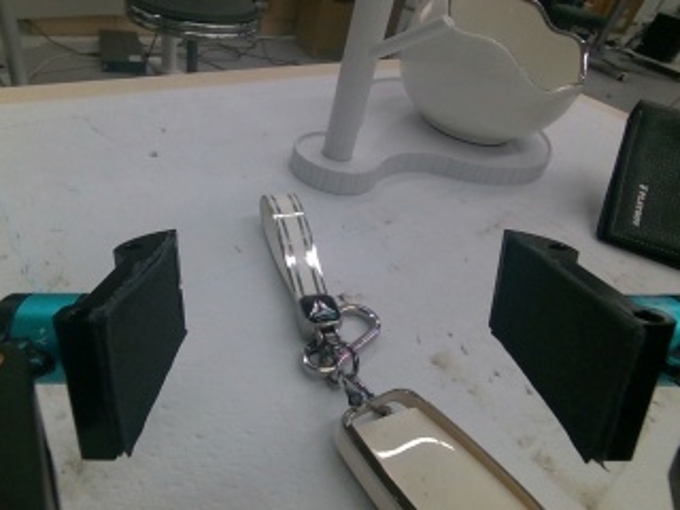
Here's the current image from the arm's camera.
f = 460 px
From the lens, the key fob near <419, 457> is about 15.0 cm away.
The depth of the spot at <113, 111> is 31.0 cm.
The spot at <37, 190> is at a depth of 22.8 cm.
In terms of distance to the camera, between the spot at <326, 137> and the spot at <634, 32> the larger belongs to the spot at <634, 32>.
